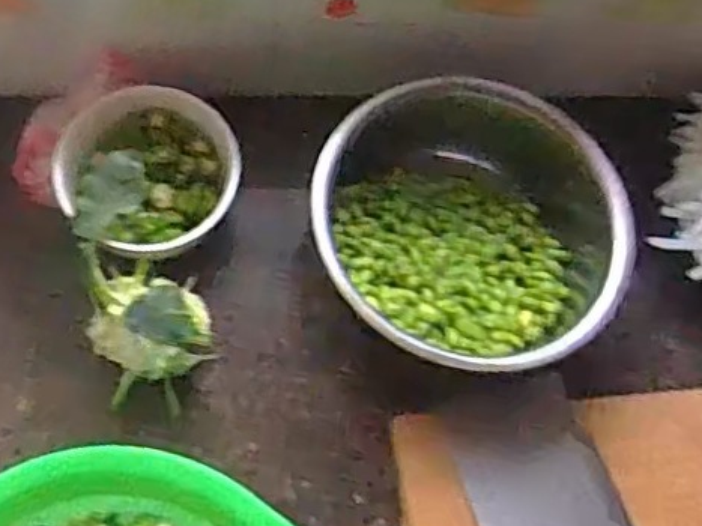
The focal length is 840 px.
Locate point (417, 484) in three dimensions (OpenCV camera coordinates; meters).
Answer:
(0.036, 0.129, 0.514)

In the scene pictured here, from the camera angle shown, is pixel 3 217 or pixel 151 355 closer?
pixel 151 355

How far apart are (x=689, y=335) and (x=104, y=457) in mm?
385

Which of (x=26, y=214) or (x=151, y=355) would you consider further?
(x=26, y=214)

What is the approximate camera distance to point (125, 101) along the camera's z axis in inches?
20.49

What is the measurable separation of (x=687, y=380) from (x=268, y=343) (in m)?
0.27

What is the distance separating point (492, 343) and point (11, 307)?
12.37 inches

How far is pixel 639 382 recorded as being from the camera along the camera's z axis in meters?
0.59

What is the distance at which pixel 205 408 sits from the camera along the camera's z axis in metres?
0.52

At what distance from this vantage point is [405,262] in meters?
0.53

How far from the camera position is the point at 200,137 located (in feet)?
1.76

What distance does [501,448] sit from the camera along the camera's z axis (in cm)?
51.8

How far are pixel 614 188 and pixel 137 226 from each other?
11.49 inches

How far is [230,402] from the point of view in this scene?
0.53m

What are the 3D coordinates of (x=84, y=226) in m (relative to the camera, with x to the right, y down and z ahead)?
(-0.157, -0.021, 0.474)

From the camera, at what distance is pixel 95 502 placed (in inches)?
17.83

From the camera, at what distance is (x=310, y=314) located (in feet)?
1.80

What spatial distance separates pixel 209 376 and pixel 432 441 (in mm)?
140

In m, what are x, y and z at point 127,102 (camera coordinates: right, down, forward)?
(-0.145, -0.104, 0.521)

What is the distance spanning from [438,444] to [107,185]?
0.25 m
